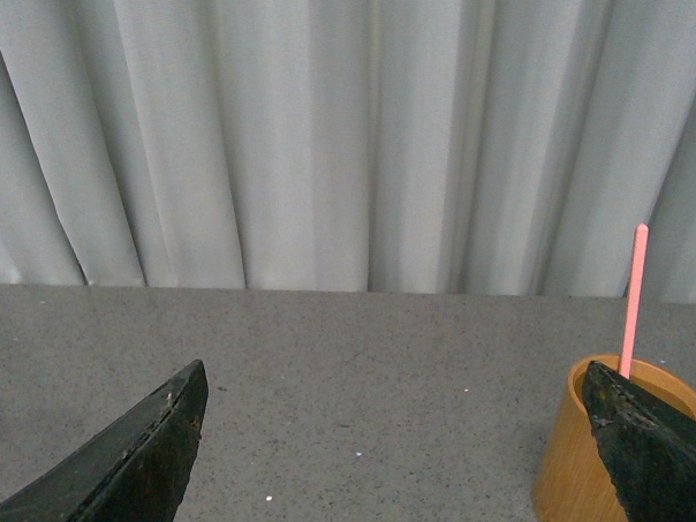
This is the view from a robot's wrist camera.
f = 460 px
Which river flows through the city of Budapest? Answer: The Danube flows through Budapest.
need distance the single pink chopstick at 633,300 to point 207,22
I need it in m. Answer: 0.478
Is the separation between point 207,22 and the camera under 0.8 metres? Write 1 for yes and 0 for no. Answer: 1
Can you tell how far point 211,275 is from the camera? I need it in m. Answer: 0.630
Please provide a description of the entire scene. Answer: An orange-brown, cup-like container stands at the lower right on a dark grey surface, with a thin pink stick protruding from it. Pale grey curtains hang in folds across the background. Two dark gripper fingers enter from the lower corners, the right one overlapping the container in view.
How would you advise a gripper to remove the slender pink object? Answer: It should close gently on the exposed upper part of the stick and lift it along its own axis, so as not to tip the container.
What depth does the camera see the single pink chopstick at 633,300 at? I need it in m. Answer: 0.314
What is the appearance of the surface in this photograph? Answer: The surface is flat and dark grey, with a few small pale specks scattered across it.
